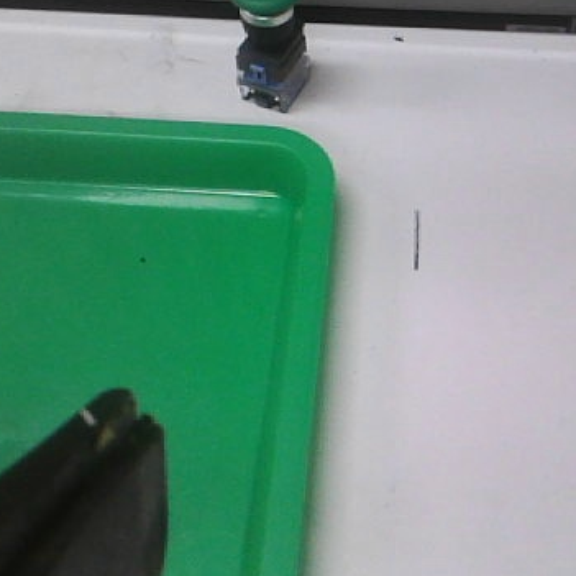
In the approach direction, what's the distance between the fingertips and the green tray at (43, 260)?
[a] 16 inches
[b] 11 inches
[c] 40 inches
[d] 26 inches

b

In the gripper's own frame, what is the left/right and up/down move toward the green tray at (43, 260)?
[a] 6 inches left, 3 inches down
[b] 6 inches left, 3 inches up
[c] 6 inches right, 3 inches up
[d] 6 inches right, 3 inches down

a

